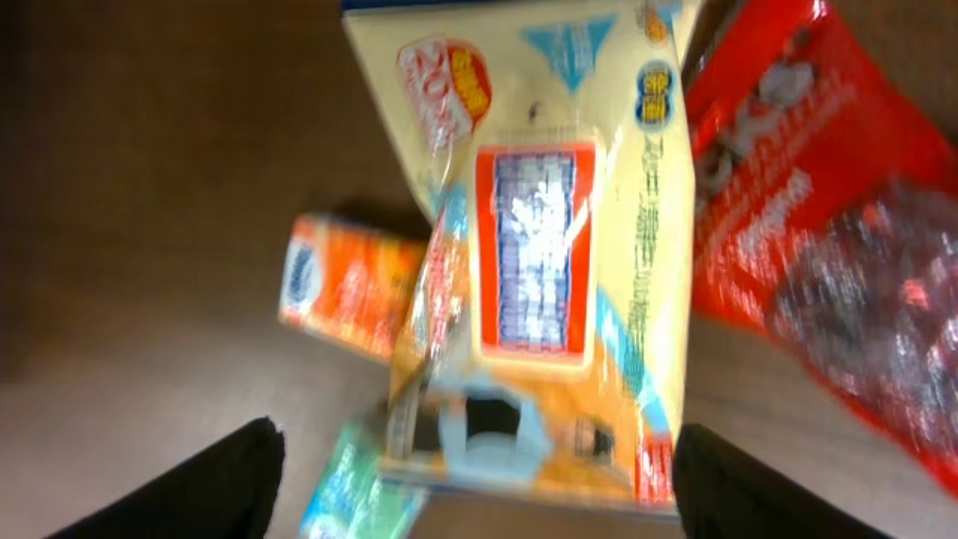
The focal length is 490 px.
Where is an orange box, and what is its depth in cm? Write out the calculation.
Location: (351, 271)
Edge pixels: (330, 339), (362, 228)
Apparent size = √((362 - 330)² + (339 - 228)²) = 116 px
Actual size ≈ 5.7 cm
Depth = focal length × actual size / apparent size = 490 × 5.7 / 116 = 24.1 cm
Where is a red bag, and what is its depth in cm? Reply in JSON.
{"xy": [827, 165], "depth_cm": 15.1}
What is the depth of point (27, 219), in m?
0.358
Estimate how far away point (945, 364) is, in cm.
14.1
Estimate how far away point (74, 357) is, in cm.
35.1
